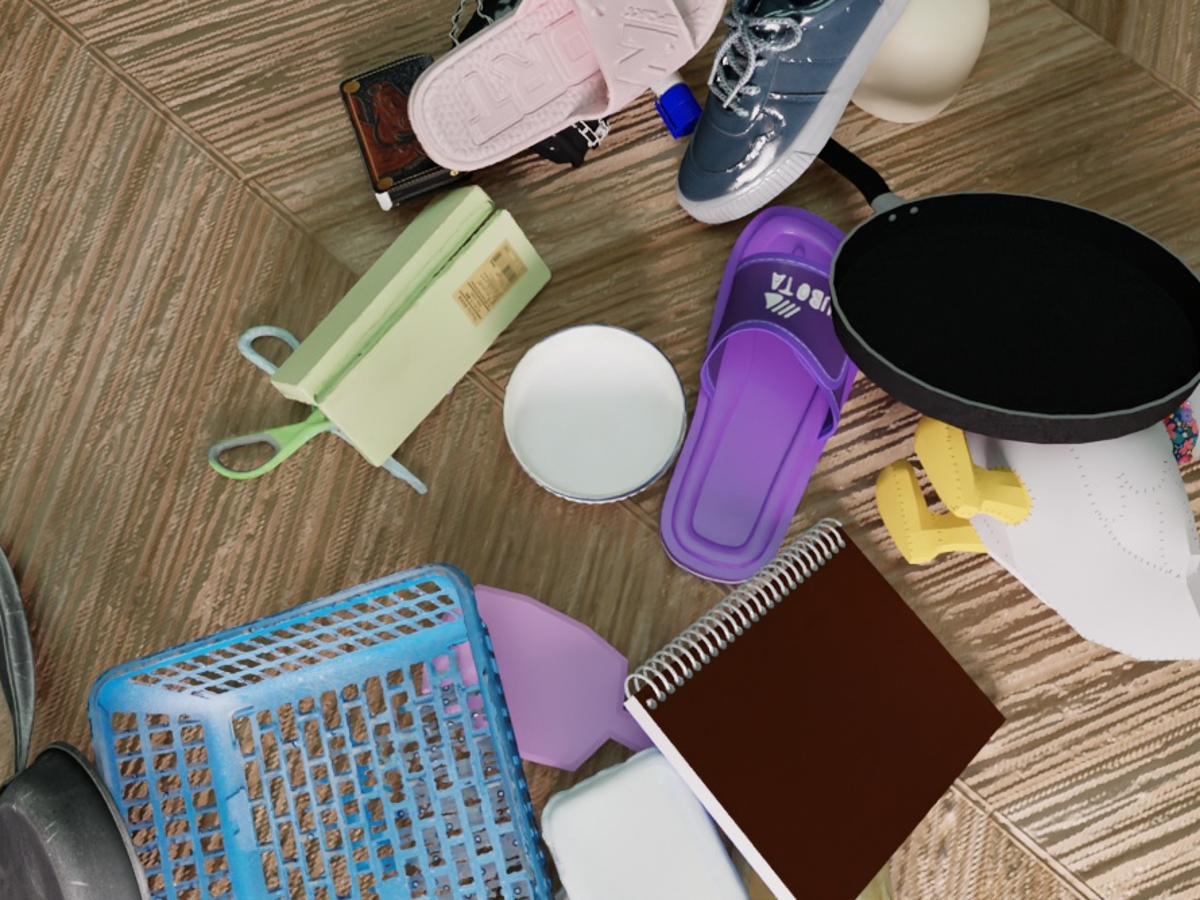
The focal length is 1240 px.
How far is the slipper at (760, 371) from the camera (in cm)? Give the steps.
Edge pixels: (817, 216), (722, 583)
Physical size across the line of sight ≈ 24.9 cm
Apparent size = √((817 − 722)² + (583 − 216)²) = 379 px
Distance from the camera = focal length × physical size / apparent size = 1240 × 24.9 / 379 = 81.5 cm
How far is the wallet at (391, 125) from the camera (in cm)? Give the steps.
Edge pixels: (381, 65), (425, 196)
Physical size across the line of sight ≈ 9.7 cm
Apparent size = √((425 − 381)² + (196 − 65)²) = 138 px
Distance from the camera = focal length × physical size / apparent size = 1240 × 9.7 / 138 = 87.2 cm
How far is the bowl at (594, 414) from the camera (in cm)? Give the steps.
Edge pixels: (502, 414), (687, 414)
Physical size across the line of sight ≈ 12.2 cm
Apparent size = 687 − 502 = 185 px
Distance from the camera = focal length × physical size / apparent size = 1240 × 12.2 / 185 = 81.8 cm
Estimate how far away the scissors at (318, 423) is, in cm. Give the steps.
Edge pixels: (212, 468), (408, 468)
Physical size across the line of sight ≈ 13.4 cm
Apparent size = 408 − 212 = 196 px
Distance from the camera = focal length × physical size / apparent size = 1240 × 13.4 / 196 = 84.8 cm
